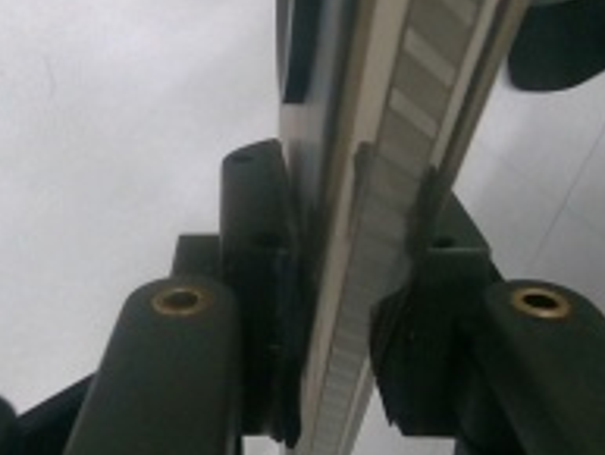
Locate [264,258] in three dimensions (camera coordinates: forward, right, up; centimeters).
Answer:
(8.9, -0.5, -0.4)

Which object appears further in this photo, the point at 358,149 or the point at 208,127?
the point at 208,127

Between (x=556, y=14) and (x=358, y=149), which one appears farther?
(x=556, y=14)

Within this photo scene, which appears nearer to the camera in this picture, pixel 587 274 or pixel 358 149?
pixel 358 149

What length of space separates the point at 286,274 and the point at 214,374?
0.98 inches

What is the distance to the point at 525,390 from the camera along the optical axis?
0.068m

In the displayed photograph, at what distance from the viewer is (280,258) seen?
0.293ft

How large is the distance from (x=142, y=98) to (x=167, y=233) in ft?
0.196

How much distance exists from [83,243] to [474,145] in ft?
0.583

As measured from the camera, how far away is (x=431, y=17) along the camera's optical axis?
59mm

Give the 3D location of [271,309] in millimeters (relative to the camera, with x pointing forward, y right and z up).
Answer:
(90, -4, -11)

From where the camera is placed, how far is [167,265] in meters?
0.223

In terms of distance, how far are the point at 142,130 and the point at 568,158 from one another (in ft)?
0.653

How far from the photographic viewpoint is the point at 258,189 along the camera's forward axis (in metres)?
0.105

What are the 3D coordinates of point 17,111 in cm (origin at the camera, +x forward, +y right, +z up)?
(23.6, -10.0, 4.1)

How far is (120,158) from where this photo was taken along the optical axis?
0.787 feet

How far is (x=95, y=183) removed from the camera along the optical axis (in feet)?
0.757

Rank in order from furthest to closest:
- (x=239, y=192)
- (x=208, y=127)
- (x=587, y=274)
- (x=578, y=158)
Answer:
1. (x=578, y=158)
2. (x=587, y=274)
3. (x=208, y=127)
4. (x=239, y=192)

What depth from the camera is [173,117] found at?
258mm

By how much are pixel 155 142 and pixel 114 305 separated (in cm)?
6.8

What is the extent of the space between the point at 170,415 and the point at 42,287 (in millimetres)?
158

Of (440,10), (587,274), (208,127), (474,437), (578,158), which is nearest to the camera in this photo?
(440,10)

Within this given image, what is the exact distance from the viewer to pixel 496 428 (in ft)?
0.258
